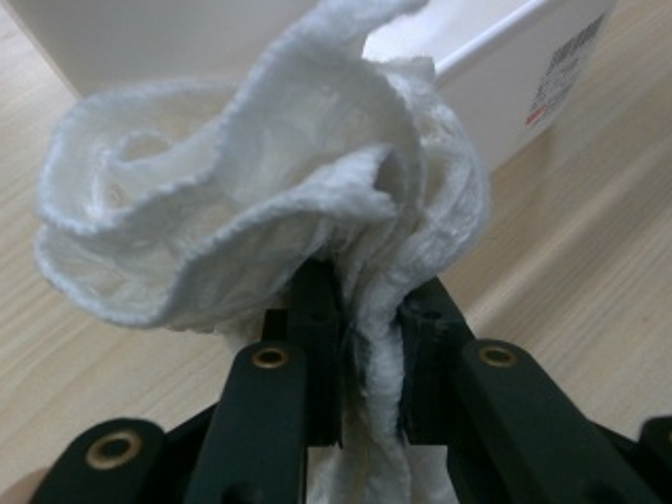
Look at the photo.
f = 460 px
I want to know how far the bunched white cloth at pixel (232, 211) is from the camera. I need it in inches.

3.3 in

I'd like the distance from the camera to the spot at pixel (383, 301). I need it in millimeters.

86 mm

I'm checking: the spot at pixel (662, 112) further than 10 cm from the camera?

yes

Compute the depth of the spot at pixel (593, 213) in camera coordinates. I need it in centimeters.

18.0 cm

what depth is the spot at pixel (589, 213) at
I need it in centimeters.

18.0 cm

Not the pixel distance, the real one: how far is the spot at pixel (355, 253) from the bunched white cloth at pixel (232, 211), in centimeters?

2.5 cm

